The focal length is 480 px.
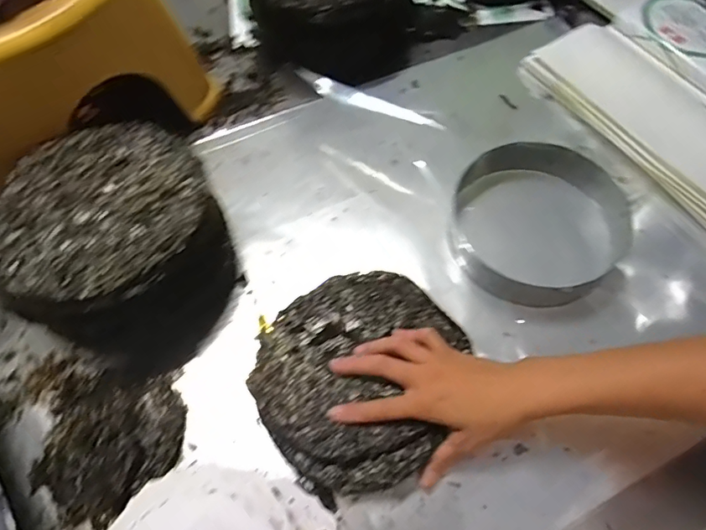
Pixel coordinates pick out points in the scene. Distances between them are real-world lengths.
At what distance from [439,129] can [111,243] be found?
0.382 metres

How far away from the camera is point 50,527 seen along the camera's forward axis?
1.431ft

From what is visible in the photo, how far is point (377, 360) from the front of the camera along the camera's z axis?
44.2 cm

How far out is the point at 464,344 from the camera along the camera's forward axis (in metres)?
0.473

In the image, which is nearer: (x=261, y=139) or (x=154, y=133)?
(x=154, y=133)

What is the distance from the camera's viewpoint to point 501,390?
39.5 cm

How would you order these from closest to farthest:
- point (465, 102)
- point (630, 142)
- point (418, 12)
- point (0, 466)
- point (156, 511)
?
point (156, 511) < point (0, 466) < point (630, 142) < point (465, 102) < point (418, 12)

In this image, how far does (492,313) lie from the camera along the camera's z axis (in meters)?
0.500

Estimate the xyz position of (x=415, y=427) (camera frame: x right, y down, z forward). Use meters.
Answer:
(0.056, 0.144, 0.420)

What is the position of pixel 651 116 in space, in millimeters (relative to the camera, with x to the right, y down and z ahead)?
(438, -217, 680)

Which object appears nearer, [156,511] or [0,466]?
[156,511]

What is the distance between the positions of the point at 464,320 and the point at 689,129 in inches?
17.78

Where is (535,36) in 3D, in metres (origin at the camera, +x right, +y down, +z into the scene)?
(0.275, -0.343, 0.710)

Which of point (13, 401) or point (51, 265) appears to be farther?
point (13, 401)

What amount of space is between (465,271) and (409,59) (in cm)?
36.2

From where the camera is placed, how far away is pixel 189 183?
48.6 cm

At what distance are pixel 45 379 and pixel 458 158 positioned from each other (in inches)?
20.27

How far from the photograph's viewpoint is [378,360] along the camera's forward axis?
1.450 ft

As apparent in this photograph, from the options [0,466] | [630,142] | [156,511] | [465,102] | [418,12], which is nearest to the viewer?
[156,511]

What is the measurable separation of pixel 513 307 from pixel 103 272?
1.284 feet

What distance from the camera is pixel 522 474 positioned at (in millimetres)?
429

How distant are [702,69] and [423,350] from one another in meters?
0.628

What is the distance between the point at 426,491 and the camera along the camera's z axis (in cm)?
42.0
